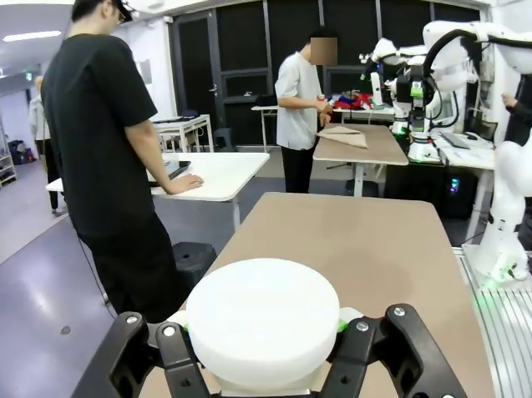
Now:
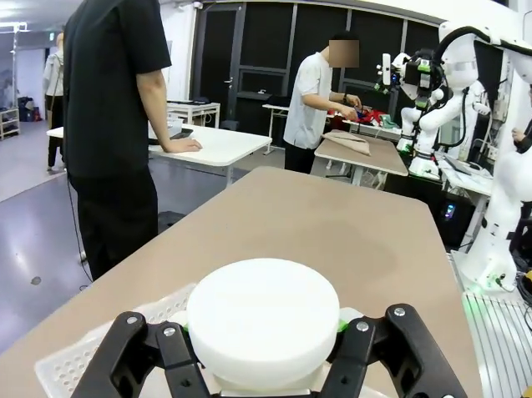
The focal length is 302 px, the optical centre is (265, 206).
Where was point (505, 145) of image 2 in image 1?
[498, 109]
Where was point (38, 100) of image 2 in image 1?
[28, 142]
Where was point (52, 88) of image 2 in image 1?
[40, 132]
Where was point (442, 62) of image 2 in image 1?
[431, 72]
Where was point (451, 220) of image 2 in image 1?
[457, 194]
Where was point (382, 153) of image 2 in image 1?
[378, 141]
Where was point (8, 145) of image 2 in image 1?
[8, 192]
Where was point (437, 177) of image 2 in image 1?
[437, 159]
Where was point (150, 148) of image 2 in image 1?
[153, 191]
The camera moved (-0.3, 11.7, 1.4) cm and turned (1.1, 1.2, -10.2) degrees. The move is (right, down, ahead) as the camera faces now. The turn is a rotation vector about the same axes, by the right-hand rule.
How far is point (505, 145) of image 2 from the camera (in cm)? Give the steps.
Match in image 1: (498, 109)
Lens distortion: too large to triangulate
Depth ≈ 323.1 cm
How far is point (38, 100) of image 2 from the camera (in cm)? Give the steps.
Match in image 1: (28, 142)
Lens distortion: too large to triangulate
Depth ≈ 560.3 cm
